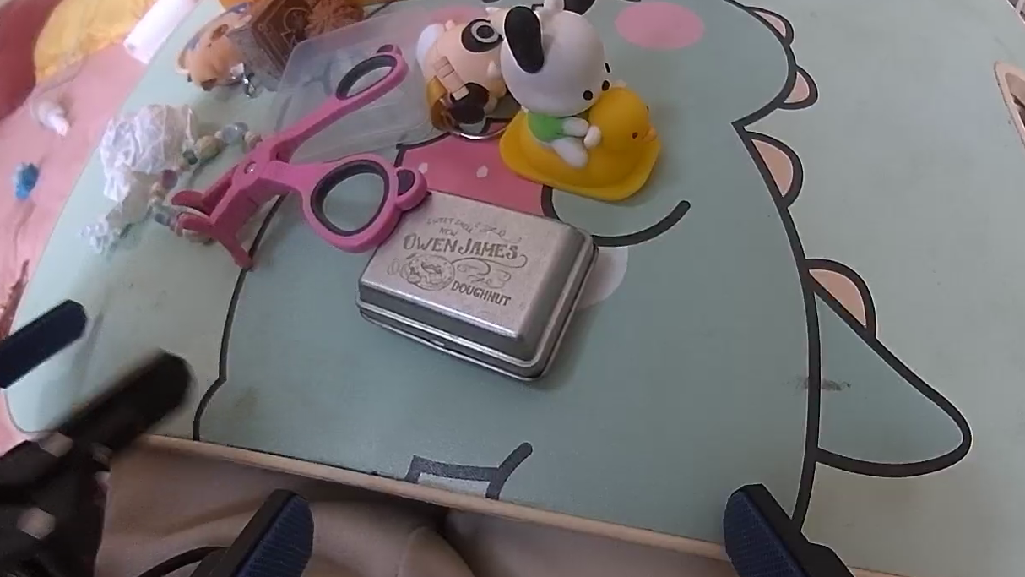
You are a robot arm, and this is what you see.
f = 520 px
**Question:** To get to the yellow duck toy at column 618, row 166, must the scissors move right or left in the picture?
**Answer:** right

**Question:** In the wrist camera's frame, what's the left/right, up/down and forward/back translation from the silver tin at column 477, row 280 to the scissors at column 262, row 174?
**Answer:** left: 73 mm; up: 40 mm; forward: 26 mm

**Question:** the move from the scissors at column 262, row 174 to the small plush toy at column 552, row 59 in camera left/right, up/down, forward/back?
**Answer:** right: 91 mm; up: 13 mm; back: 37 mm

